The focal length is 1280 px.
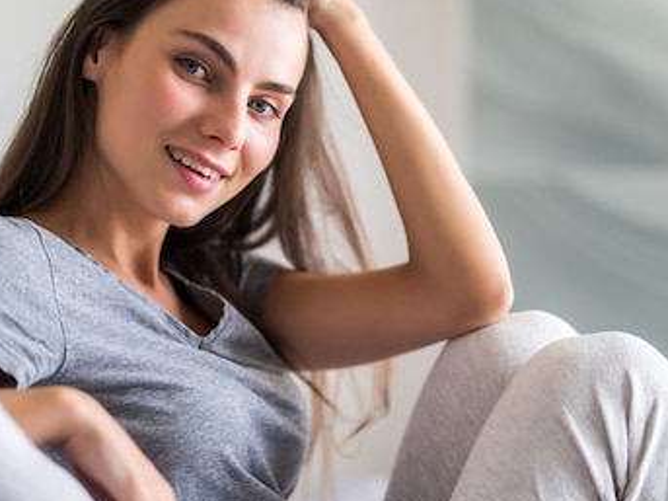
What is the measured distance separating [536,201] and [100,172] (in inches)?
55.4

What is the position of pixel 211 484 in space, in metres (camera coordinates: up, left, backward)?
(-0.24, 0.12, -1.30)

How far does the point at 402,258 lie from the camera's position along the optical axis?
2.79 metres

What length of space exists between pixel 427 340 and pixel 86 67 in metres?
0.52

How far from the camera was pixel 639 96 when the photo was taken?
2.71 m

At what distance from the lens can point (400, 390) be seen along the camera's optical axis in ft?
9.20

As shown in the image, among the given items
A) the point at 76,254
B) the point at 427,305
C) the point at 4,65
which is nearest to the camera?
the point at 76,254

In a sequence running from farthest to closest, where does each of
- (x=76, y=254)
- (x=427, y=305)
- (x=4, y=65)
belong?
(x=4, y=65)
(x=427, y=305)
(x=76, y=254)

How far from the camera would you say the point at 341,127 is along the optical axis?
8.89 ft

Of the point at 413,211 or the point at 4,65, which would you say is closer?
the point at 413,211

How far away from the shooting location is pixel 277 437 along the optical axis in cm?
142

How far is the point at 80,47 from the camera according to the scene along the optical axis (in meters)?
1.44

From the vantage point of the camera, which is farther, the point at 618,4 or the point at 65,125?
the point at 618,4

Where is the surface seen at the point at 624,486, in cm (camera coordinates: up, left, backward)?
(-21, -26, -117)

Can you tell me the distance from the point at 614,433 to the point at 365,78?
0.59 m

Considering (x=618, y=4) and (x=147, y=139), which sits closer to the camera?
(x=147, y=139)

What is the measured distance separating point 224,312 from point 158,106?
11.0 inches

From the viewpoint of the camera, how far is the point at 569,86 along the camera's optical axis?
2.68m

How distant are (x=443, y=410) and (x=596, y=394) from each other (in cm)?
30

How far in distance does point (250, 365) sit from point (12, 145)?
0.37 metres

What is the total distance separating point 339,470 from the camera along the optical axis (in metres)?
2.78

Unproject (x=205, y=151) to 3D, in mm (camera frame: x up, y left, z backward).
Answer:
(106, 137, -1361)

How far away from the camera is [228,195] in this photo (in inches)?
57.2
